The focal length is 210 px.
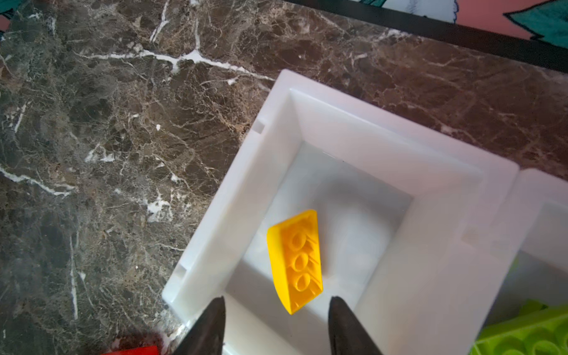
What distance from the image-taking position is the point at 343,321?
0.076m

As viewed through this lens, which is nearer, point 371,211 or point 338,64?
point 371,211

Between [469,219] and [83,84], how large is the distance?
401 mm

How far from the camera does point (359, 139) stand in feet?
0.429

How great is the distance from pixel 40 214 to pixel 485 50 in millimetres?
487

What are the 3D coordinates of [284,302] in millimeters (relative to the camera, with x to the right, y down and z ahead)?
(0, 81, 145)

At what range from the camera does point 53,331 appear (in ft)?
0.697

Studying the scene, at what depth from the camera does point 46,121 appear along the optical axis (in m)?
0.268

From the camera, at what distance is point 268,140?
125 millimetres

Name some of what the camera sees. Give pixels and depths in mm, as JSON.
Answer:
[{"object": "yellow lego", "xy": [297, 259], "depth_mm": 139}]

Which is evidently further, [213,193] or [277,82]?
[213,193]

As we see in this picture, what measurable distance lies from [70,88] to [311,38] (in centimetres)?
31.3

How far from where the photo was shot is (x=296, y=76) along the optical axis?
124 mm

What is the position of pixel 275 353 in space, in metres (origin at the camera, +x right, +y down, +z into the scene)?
(-0.006, 0.116, 0.144)

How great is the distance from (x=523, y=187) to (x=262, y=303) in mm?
171

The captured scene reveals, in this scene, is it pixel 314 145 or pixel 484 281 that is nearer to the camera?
pixel 484 281

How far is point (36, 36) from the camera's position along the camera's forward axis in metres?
0.300

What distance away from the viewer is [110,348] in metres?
0.198
